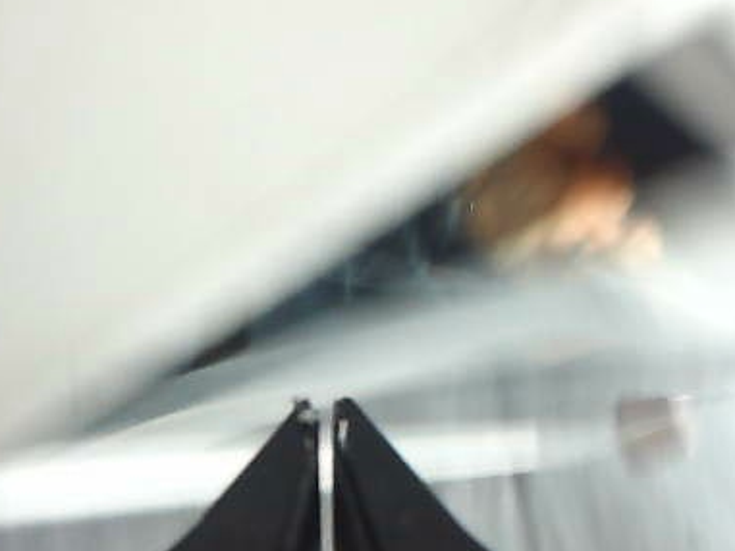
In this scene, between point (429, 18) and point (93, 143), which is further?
point (93, 143)

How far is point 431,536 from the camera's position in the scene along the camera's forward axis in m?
0.084

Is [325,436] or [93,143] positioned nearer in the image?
[325,436]

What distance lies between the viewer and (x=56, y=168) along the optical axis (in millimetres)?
153

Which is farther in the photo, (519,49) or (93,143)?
(93,143)

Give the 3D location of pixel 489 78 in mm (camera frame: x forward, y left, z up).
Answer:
(106, -15, 24)

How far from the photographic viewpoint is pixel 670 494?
2.113 ft

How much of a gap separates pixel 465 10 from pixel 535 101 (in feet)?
0.049

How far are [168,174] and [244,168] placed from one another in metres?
0.016

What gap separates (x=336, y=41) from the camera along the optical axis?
119mm

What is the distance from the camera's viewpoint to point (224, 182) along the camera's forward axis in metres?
0.129

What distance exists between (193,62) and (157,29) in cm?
1.1

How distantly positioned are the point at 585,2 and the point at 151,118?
0.072 metres

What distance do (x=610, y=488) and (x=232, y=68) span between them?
0.496 m

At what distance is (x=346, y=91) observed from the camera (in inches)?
4.63

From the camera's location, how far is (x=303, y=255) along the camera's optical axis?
126mm

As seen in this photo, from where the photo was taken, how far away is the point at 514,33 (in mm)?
105

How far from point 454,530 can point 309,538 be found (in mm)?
19

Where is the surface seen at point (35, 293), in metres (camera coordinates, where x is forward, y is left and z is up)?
(0.154, 0.059, -0.003)

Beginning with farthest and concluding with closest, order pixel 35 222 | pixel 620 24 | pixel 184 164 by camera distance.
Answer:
pixel 35 222 → pixel 184 164 → pixel 620 24

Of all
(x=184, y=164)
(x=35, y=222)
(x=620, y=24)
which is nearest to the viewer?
(x=620, y=24)

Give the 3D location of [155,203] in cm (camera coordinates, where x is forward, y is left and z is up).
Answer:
(13.8, 3.4, 1.2)

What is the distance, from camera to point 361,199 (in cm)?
11.8
